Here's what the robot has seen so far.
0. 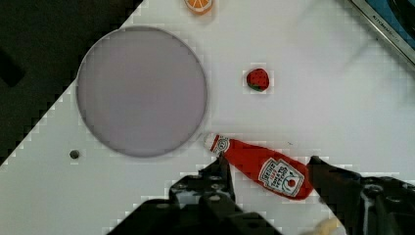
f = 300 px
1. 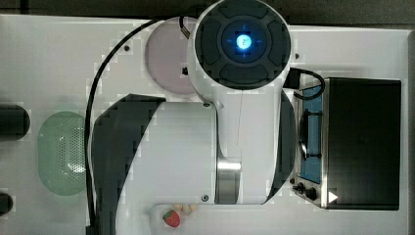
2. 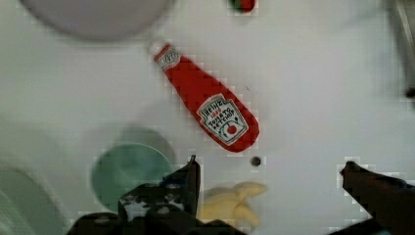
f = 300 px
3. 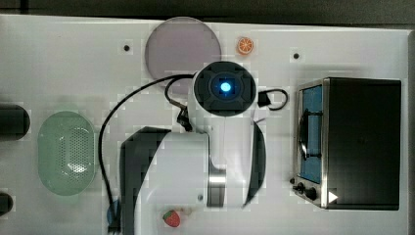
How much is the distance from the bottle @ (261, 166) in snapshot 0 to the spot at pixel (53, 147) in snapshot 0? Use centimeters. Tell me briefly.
About 38.9cm, straight-line.
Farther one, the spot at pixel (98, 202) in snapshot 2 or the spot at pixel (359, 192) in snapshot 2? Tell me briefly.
the spot at pixel (98, 202) in snapshot 2
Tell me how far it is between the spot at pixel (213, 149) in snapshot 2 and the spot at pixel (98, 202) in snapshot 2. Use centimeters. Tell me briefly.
Approximately 19.4cm.
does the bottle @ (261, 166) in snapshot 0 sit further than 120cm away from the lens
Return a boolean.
False
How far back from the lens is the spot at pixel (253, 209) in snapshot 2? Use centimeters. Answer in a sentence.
It's roughly 44.9cm from the lens.
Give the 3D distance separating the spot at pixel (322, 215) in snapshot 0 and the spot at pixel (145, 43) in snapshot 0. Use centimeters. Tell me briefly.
Straight line: 47.2cm.
